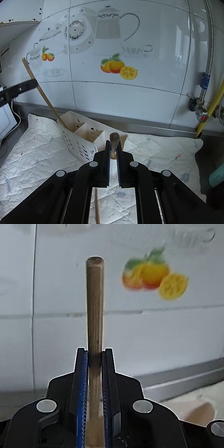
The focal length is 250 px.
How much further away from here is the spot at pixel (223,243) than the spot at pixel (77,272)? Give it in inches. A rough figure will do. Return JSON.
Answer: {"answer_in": 2}
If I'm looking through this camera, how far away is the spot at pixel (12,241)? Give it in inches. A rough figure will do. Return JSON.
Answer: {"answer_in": 9}
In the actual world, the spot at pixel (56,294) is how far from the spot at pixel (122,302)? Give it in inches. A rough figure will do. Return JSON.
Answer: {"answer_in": 3}
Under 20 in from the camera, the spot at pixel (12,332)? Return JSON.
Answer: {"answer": true}
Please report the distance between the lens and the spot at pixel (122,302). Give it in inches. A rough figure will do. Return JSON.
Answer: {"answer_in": 12}
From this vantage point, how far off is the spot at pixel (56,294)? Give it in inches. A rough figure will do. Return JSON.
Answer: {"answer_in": 10}
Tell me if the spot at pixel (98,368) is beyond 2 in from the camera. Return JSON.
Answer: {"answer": true}
